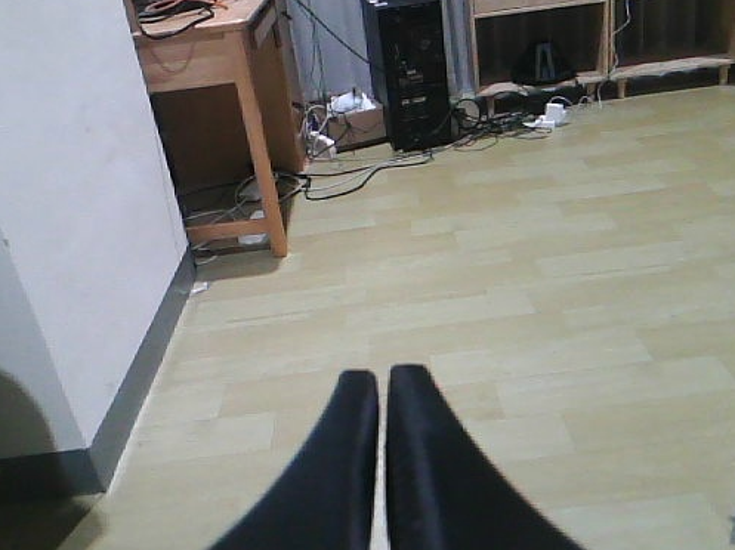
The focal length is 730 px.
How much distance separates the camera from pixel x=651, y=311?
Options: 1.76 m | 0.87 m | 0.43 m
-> 1.76 m
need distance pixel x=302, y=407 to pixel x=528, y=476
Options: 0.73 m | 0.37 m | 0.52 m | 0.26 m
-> 0.52 m
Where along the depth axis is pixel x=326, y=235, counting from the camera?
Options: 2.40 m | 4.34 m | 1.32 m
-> 2.40 m
